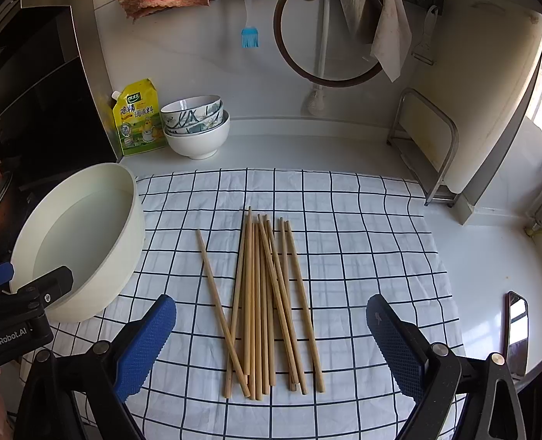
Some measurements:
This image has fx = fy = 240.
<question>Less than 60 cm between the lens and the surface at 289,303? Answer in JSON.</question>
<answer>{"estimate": true}</answer>
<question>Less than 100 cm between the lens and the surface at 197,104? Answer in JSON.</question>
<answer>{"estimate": true}</answer>
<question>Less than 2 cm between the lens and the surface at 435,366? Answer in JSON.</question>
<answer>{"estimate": false}</answer>
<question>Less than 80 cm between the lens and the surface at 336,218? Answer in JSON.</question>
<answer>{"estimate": true}</answer>
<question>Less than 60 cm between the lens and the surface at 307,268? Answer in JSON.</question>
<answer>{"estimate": true}</answer>
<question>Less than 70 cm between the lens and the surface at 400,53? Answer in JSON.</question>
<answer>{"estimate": true}</answer>
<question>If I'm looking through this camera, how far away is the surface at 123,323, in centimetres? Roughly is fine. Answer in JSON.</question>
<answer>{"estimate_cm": 25}</answer>
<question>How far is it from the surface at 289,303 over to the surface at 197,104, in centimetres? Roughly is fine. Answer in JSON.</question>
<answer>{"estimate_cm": 42}</answer>
